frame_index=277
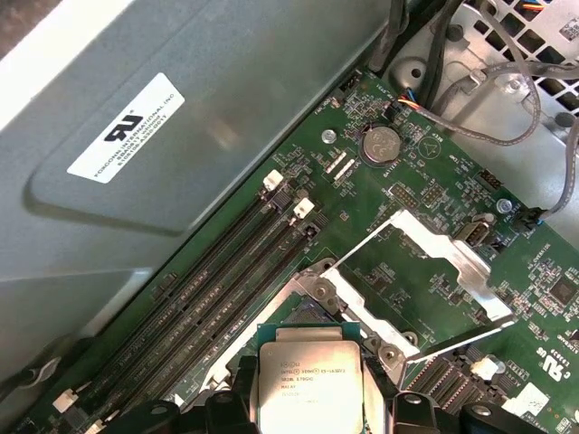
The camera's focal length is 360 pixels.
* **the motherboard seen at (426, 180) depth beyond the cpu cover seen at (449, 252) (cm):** 5.7
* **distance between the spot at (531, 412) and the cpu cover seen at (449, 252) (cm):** 11.5
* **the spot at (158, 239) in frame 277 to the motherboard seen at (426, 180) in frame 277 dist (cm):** 13.9
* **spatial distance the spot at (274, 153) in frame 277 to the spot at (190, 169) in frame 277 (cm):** 7.3
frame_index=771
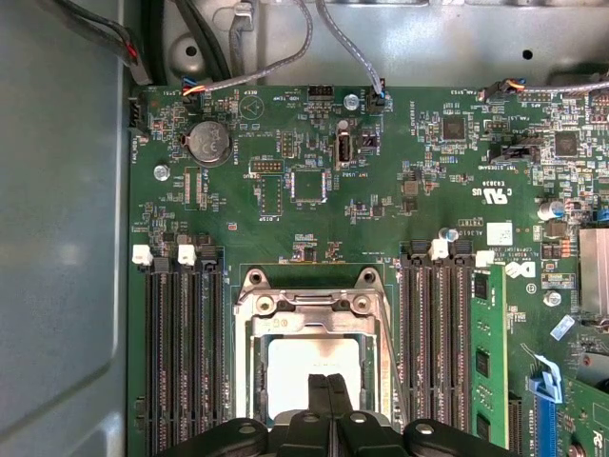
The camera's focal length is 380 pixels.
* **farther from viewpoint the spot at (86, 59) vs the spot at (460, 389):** spot at (460, 389)
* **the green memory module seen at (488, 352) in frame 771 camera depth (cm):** 16.4
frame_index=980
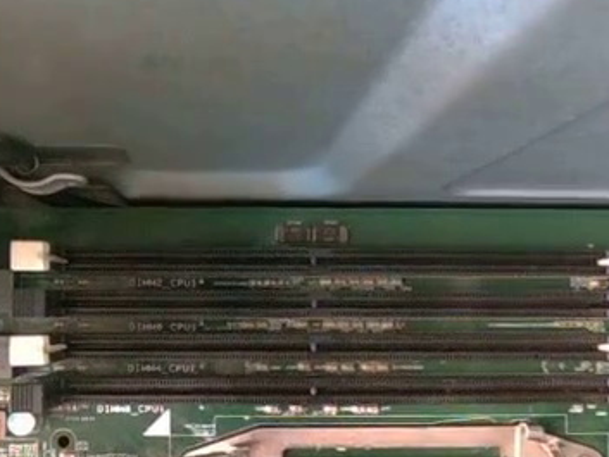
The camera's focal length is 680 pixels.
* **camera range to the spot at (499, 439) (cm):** 16.5
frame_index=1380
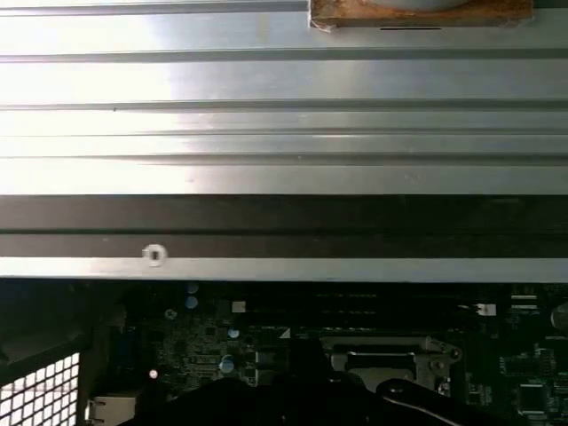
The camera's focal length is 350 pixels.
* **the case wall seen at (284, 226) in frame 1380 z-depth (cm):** 7.4
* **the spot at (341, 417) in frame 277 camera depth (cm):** 14.2
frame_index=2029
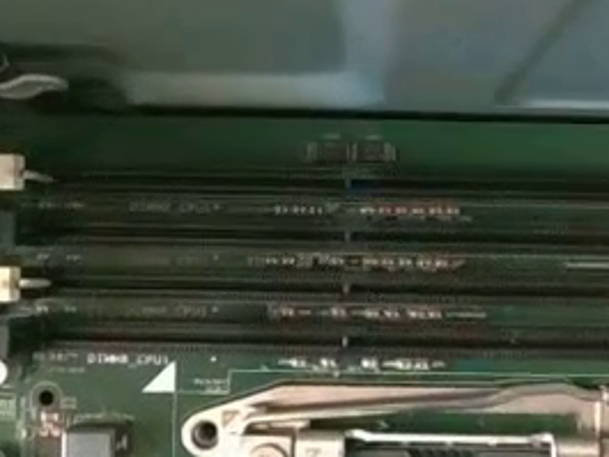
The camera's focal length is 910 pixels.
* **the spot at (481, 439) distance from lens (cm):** 17.1
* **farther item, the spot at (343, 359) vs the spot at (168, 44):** spot at (343, 359)
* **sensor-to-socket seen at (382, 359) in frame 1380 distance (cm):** 20.8
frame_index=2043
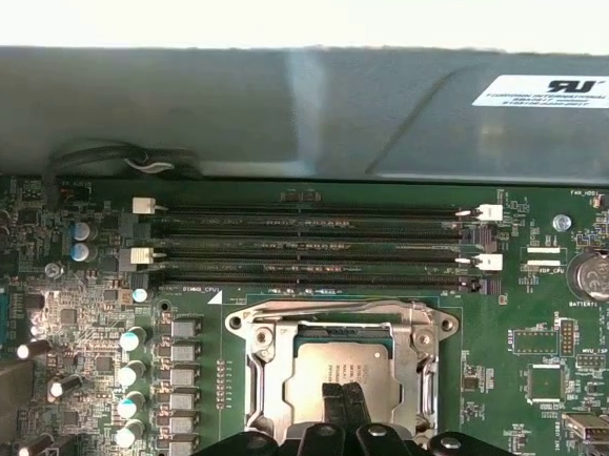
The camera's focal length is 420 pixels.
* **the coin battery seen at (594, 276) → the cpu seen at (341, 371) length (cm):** 11.8
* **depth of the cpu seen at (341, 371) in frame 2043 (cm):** 17.6
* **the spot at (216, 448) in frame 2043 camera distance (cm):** 10.1
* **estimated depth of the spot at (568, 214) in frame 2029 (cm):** 17.6
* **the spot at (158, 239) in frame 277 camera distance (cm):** 15.6
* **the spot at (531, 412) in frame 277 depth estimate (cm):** 18.0
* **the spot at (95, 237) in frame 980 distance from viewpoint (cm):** 16.0
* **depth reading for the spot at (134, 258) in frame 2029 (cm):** 18.3
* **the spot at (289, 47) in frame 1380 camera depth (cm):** 26.0
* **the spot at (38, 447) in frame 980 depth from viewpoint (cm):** 15.3
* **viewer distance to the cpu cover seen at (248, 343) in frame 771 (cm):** 18.2
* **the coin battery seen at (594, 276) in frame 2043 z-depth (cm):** 17.8
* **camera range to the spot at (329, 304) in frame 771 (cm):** 18.0
